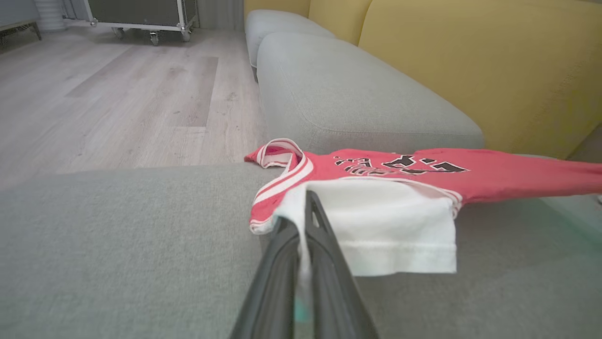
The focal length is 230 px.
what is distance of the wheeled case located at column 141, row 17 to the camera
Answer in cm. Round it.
180
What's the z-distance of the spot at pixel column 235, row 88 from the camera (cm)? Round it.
147
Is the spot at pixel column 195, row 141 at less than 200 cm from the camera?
yes
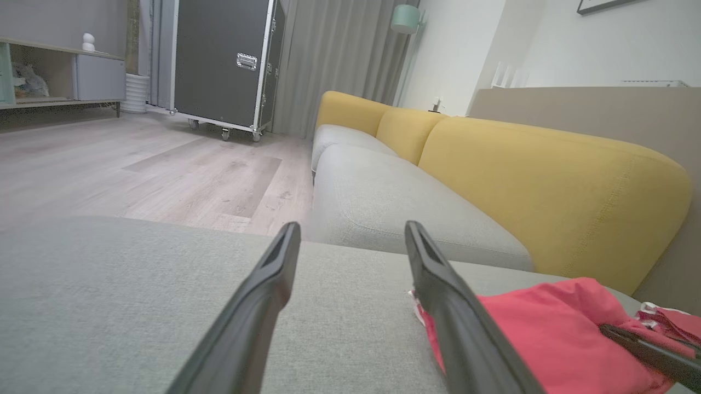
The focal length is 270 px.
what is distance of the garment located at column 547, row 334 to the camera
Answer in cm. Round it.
23
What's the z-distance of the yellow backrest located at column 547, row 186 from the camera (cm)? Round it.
77
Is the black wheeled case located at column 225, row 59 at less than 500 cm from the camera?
yes
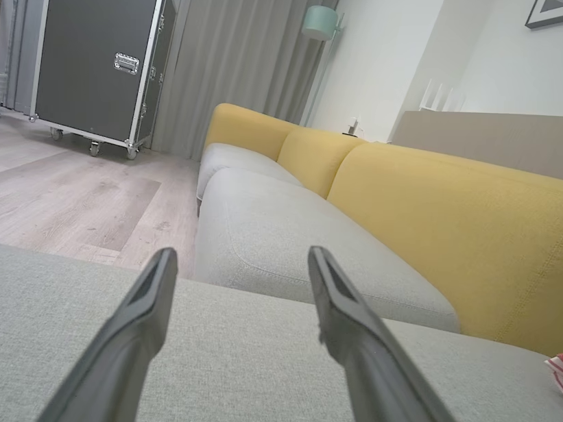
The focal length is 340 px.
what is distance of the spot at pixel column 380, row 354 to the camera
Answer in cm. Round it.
7
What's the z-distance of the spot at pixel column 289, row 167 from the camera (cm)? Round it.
249
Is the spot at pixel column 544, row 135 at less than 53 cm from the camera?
no
